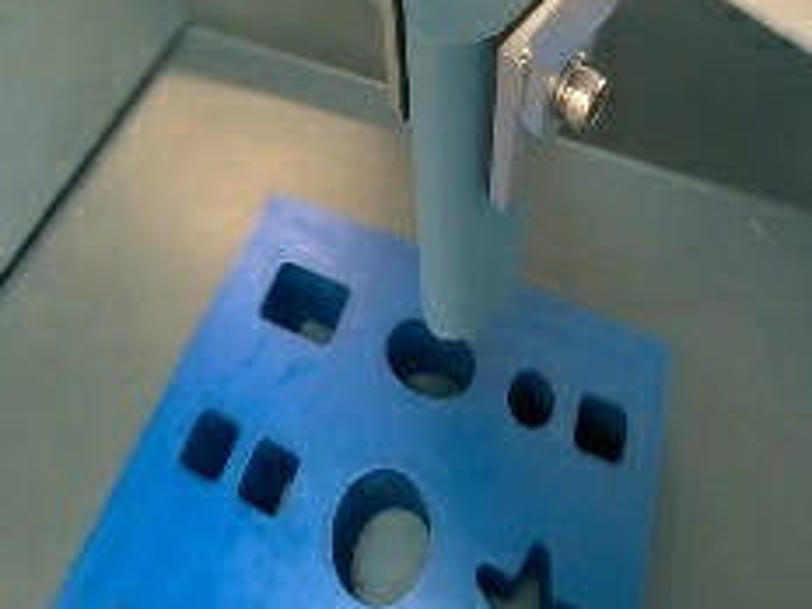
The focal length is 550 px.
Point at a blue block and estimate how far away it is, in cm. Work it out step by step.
Position in the image: (292, 418)
Opposite edges: (140, 442), (647, 506)
Size in pixels = sqrt((647 - 140)^2 + (506 - 442)^2) = 511 px
Real size: about 23.3 cm
Distance = focal length * real size / size in pixels = 550 * 23.3 / 511 = 25.1 cm
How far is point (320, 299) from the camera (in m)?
0.311
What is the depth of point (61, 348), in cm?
33.8
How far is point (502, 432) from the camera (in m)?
0.252
